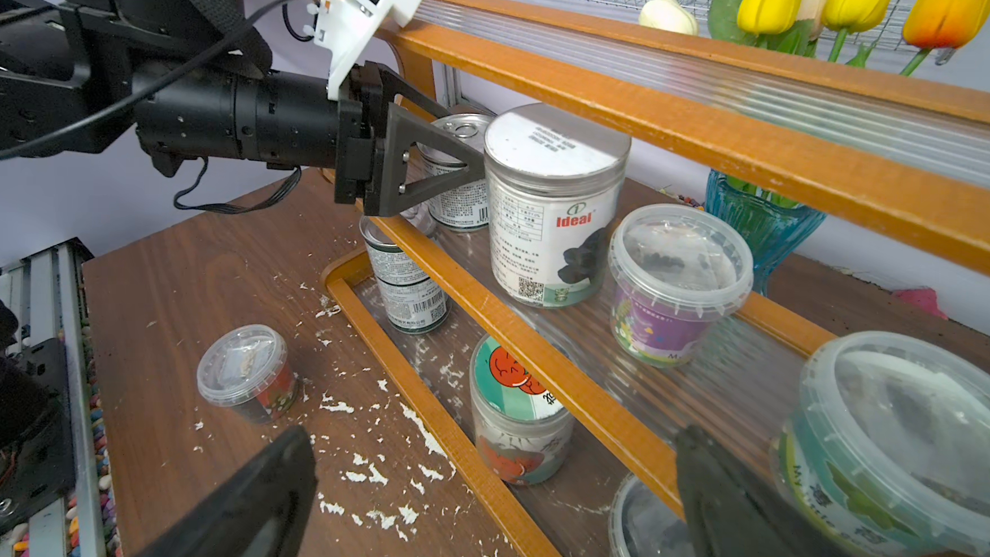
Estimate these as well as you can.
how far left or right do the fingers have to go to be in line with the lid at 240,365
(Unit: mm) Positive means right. -225
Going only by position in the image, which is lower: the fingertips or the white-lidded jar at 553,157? The fingertips.
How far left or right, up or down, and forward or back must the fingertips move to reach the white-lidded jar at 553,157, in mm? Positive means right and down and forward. (33, -32, 138)
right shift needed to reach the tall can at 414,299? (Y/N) N.
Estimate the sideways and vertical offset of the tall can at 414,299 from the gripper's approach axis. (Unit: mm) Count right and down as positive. (-77, 132)
